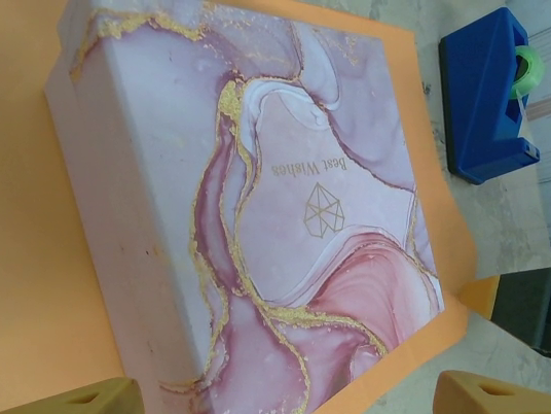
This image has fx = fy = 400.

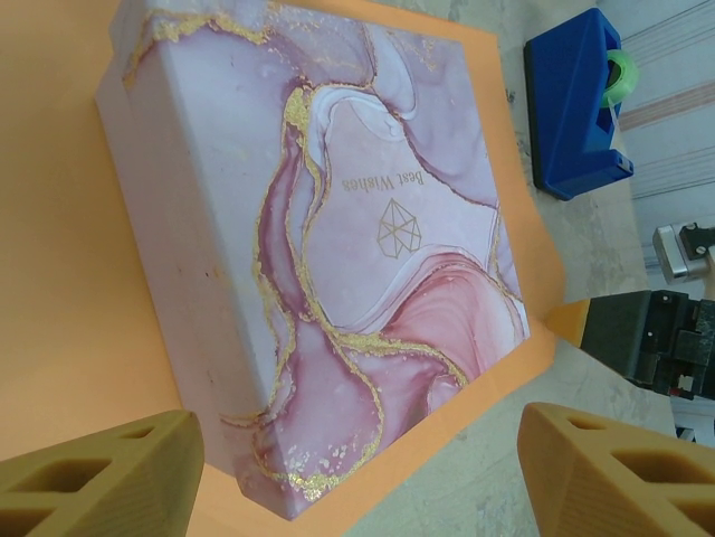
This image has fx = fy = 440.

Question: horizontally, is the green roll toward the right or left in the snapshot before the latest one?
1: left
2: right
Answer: 2: right

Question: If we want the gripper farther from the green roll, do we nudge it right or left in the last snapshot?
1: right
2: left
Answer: 2: left

